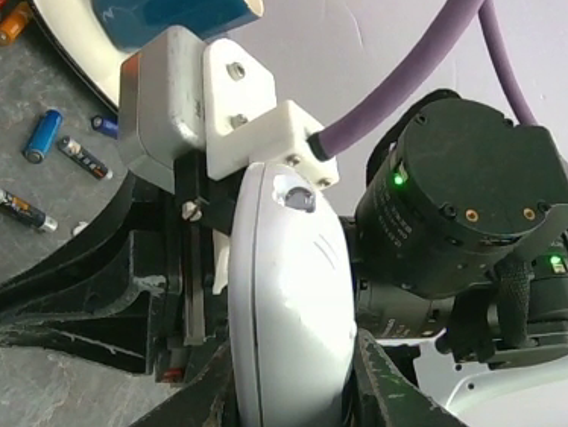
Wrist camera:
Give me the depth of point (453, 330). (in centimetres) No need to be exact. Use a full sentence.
Point (453, 330) lies at roughly 27 cm from the camera.
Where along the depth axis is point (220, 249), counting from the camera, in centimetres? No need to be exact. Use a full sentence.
Relative to the camera, point (220, 249) sits at a depth of 21 cm.
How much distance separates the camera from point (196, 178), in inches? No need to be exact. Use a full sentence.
Point (196, 178) lies at roughly 6 in from the camera.
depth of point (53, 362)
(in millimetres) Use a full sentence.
Looking through the camera, point (53, 362) is about 312 mm away.
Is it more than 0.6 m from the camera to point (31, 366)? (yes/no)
no
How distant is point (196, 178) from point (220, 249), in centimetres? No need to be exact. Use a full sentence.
In the real scene, point (220, 249) and point (196, 178) are separated by 5 cm, point to point.
